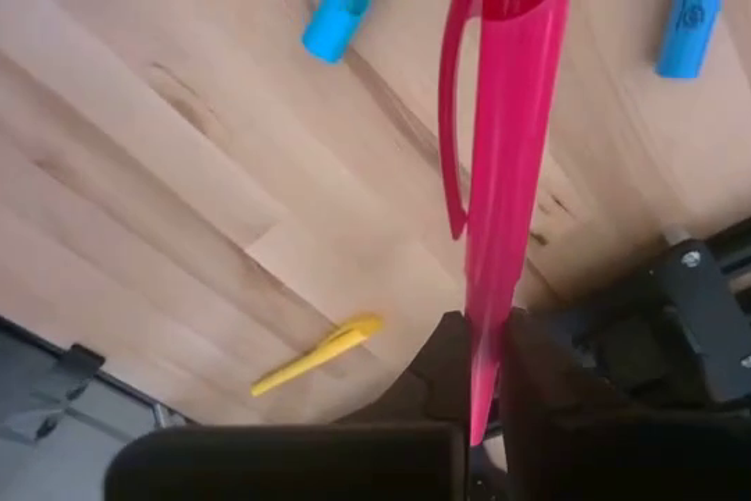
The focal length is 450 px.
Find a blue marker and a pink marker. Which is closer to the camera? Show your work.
Blue marker: at (675, 64), depth: about 19.6 cm
Pink marker: at (523, 22), depth: about 6.2 cm
Compare the depths: 6.2 < 19.6
Answer: pink marker
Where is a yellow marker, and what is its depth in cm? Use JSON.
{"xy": [352, 333], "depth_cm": 31.8}
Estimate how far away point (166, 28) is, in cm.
20.6
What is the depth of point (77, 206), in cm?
26.7
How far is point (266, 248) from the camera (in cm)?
28.2
